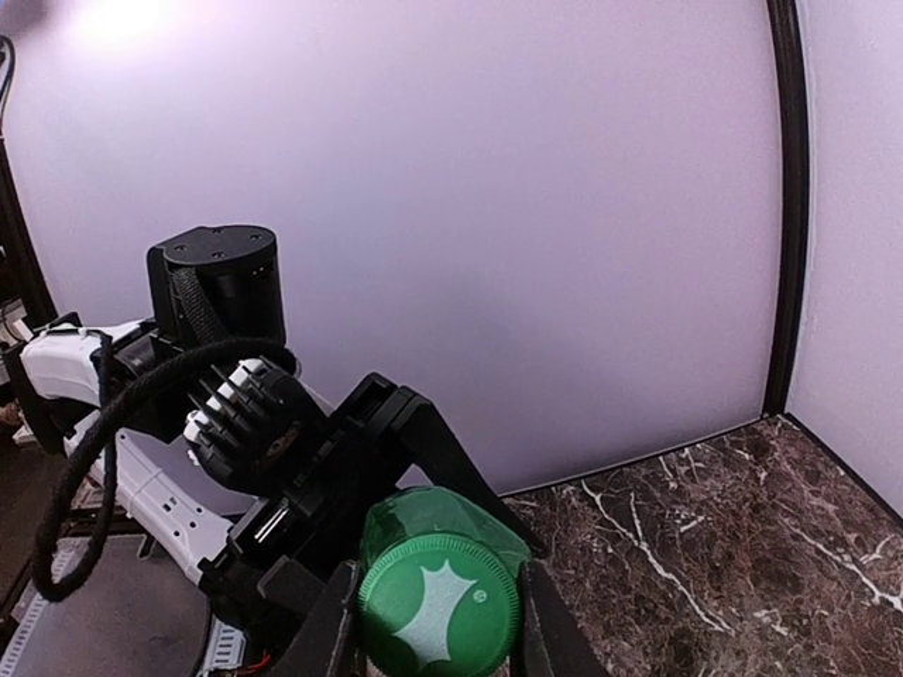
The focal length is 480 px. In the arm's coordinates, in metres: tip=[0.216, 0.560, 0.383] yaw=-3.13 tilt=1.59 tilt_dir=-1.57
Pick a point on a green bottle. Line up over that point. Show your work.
Green bottle: pixel (440, 602)
Spot straight below the gripper: (440, 584)
Gap right in the picture ≈ 0.003 m
Gap up in the picture ≈ -0.014 m
Picture right, in the arm's axes = (cos(yaw), sin(yaw)) = (cos(-3.13), sin(-3.13)) = (-1.000, -0.012)
Picture up, in the arm's axes = (-sin(yaw), cos(yaw)) = (0.012, -1.000)
Move = gap right × picture right + gap up × picture up = 0.003 × (-1.000, -0.012) + (-0.014) × (0.012, -1.000) = (-0.003, 0.014) m
Goal = tip + move = (0.216, 0.560) + (-0.003, 0.014) = (0.213, 0.574) m
Distance to move = √((-0.003)² + 0.014²) = 0.014 m
Lined up before the move (within 0.02 m)? 0.014 < 0.02, so yes
